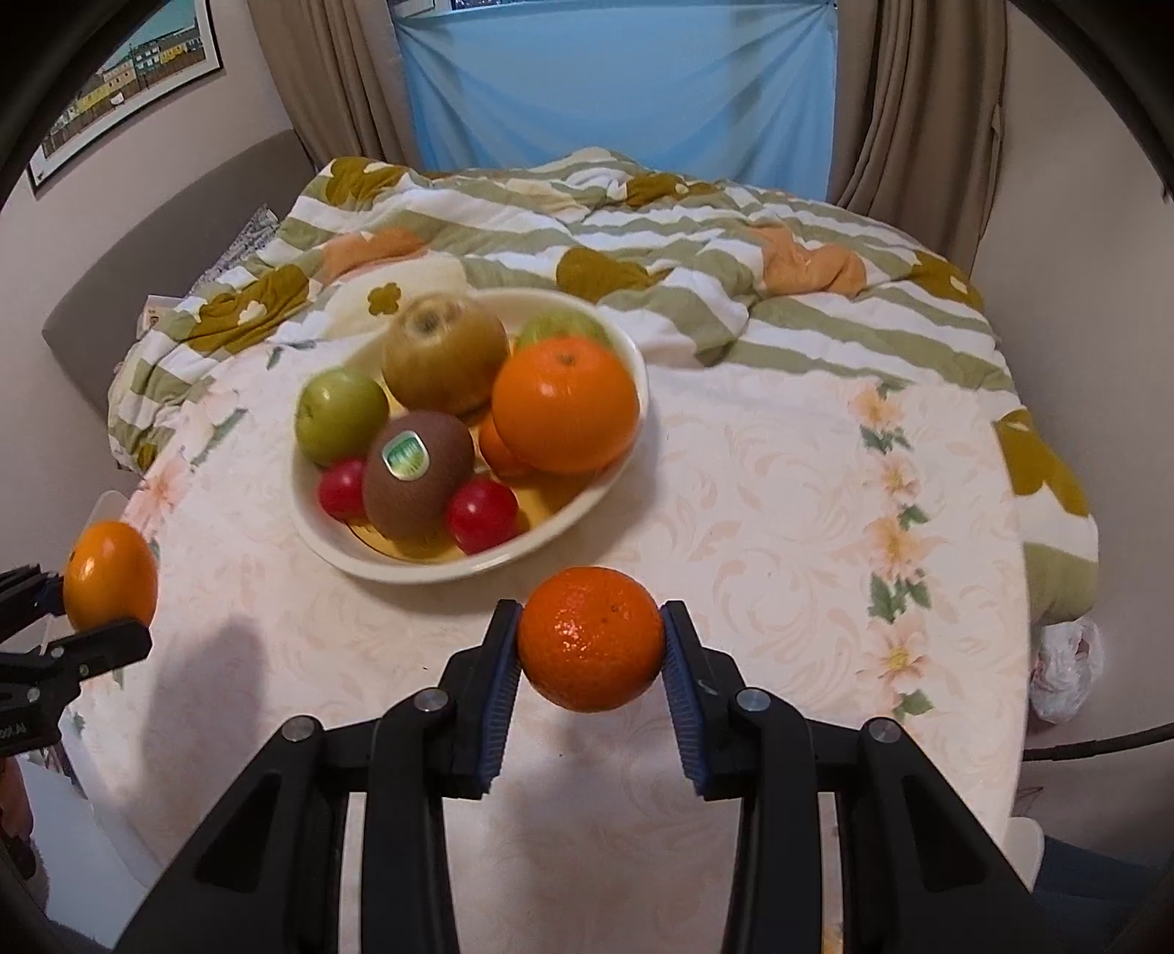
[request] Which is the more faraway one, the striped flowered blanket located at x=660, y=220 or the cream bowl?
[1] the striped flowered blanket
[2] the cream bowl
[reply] 1
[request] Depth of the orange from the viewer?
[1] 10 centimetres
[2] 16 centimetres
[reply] 2
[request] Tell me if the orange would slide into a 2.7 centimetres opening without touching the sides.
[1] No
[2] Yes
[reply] 1
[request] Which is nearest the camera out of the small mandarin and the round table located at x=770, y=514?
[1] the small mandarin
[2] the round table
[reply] 1
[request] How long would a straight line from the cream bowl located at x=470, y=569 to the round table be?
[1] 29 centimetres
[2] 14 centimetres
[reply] 2
